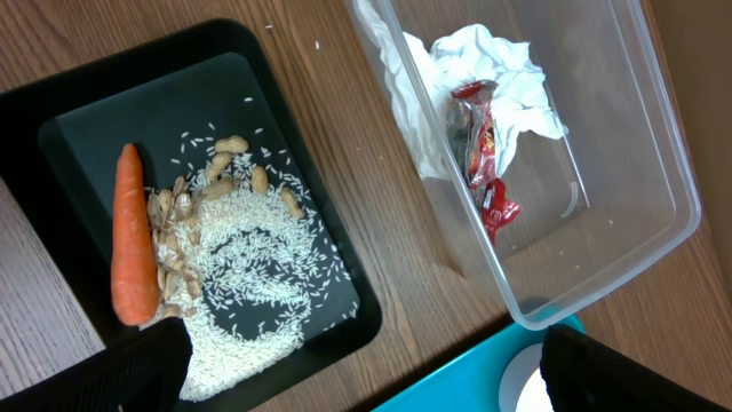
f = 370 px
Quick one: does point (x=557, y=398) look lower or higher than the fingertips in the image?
Lower
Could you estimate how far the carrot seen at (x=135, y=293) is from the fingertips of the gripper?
approx 24.4 centimeters
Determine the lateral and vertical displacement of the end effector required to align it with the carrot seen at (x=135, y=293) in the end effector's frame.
Left by 16.9 centimeters / down by 10.3 centimeters
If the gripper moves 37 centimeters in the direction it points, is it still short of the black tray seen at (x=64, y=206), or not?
No
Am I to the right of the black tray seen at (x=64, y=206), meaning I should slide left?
Yes
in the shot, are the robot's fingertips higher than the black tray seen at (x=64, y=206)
No
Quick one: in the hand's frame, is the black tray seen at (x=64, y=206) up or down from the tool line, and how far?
Down by 4.9 centimeters
